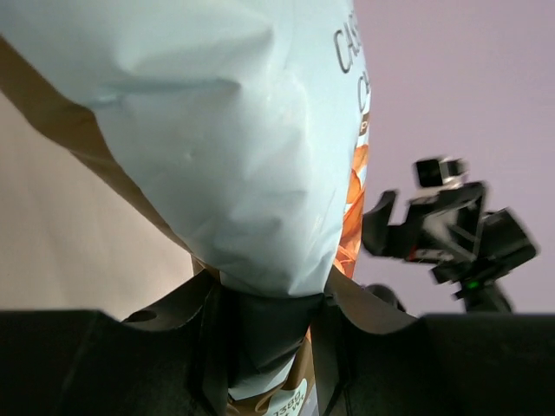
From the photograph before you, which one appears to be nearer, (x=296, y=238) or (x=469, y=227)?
(x=296, y=238)

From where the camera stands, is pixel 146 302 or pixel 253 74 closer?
pixel 253 74

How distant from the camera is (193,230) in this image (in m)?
0.077

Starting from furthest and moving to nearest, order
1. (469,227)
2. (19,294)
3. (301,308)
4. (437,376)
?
(469,227), (19,294), (301,308), (437,376)

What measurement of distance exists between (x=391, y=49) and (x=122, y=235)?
2.423 ft

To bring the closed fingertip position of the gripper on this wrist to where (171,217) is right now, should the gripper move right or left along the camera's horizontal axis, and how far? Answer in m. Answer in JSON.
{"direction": "left", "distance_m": 0.022}

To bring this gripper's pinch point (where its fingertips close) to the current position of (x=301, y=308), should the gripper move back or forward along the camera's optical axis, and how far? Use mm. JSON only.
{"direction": "back", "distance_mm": 54}

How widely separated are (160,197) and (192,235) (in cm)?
1.2

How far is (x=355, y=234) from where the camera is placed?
0.146 metres

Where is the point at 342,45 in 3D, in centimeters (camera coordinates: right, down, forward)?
(1.7, -4.3, 8.8)

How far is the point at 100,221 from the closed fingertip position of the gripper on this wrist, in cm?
17.2

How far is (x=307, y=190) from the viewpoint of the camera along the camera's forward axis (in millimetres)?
77

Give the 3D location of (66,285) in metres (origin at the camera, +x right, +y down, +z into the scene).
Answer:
(-0.140, 0.049, 0.221)

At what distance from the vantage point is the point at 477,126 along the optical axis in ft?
2.372

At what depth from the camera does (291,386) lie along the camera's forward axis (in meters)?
0.126

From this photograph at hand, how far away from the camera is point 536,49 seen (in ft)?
2.195

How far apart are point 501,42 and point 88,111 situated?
86.4cm

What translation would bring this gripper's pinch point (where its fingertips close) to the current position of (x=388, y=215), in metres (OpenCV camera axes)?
(0.152, -0.014, 0.311)

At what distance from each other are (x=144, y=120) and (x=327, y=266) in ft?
0.199

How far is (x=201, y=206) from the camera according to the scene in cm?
7.2

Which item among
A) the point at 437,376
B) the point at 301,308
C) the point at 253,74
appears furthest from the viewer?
the point at 301,308

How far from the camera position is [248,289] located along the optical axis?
91mm

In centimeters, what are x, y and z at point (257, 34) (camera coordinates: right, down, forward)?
(-0.4, -3.3, 6.3)

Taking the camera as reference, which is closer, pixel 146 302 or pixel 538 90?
pixel 146 302

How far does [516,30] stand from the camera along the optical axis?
677 millimetres

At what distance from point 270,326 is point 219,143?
0.055 m
